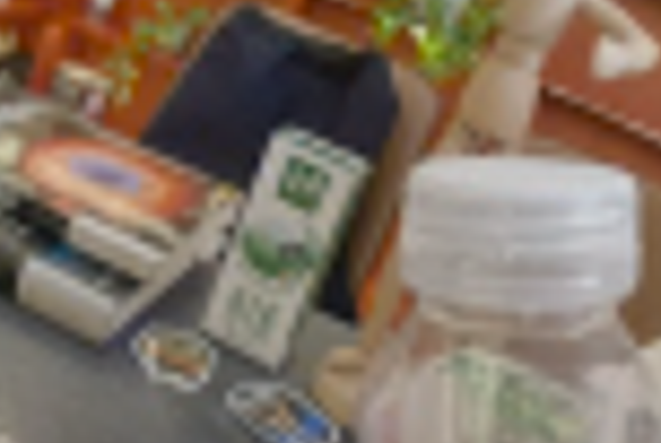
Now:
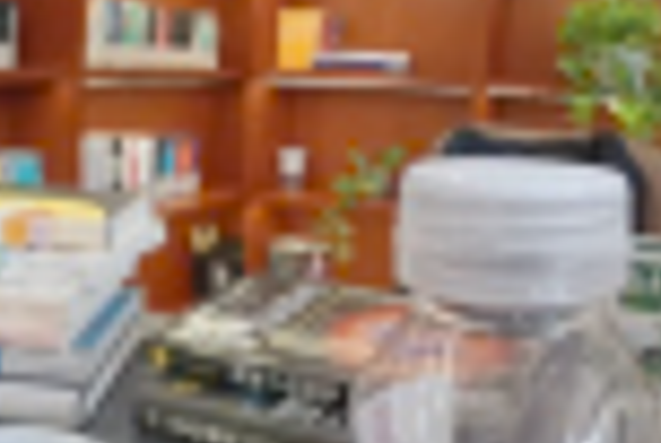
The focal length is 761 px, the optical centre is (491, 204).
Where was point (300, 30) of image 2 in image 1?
out of view
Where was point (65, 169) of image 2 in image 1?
out of view
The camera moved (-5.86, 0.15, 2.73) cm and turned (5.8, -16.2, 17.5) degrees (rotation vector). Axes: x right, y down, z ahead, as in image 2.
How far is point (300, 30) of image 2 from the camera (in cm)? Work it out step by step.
Match in image 1: out of view, so can't triangulate
Estimated depth ≈ 255.6 cm
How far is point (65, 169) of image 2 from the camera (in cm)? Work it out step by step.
Match in image 1: out of view, so can't triangulate
Estimated depth ≈ 172.9 cm
